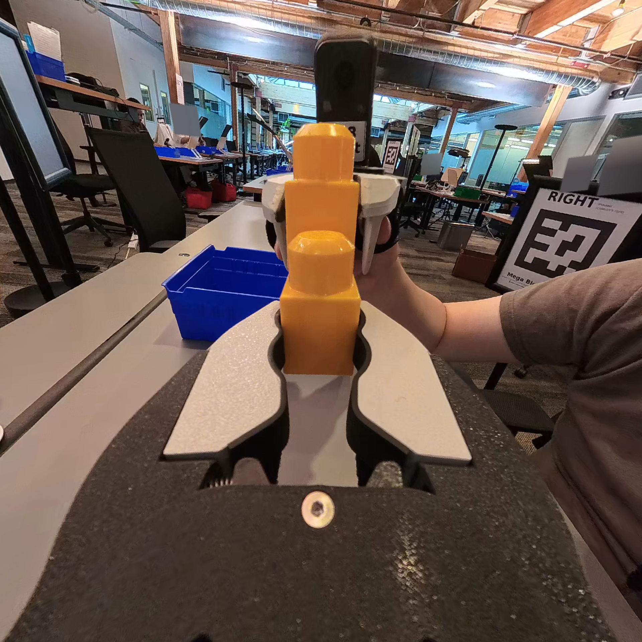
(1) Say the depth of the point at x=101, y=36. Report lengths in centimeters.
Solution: 481.8 cm
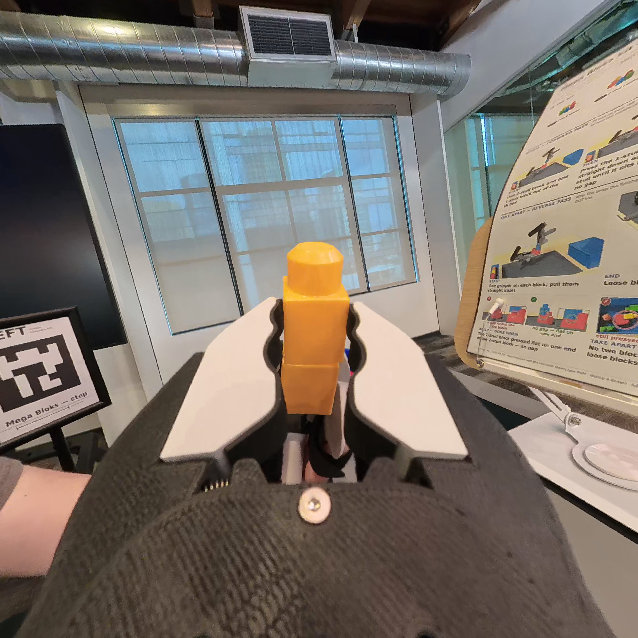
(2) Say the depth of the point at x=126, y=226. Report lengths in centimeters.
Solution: 247.6 cm
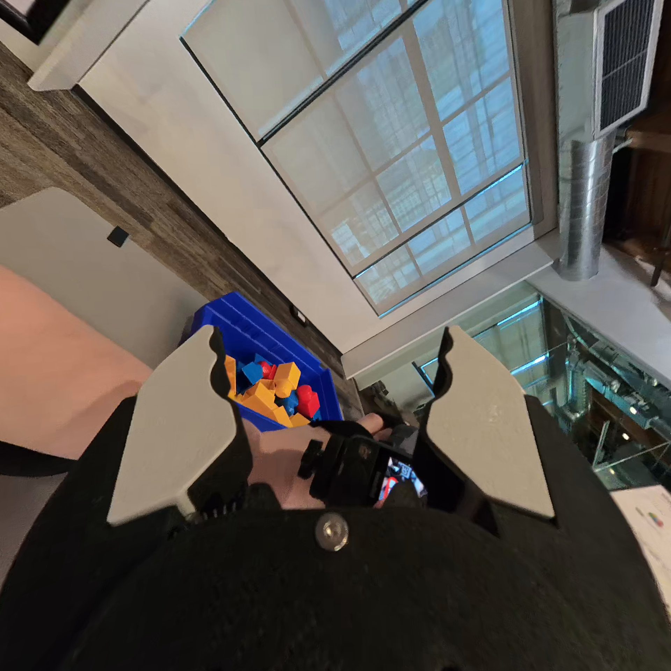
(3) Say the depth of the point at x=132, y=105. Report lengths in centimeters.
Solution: 192.8 cm
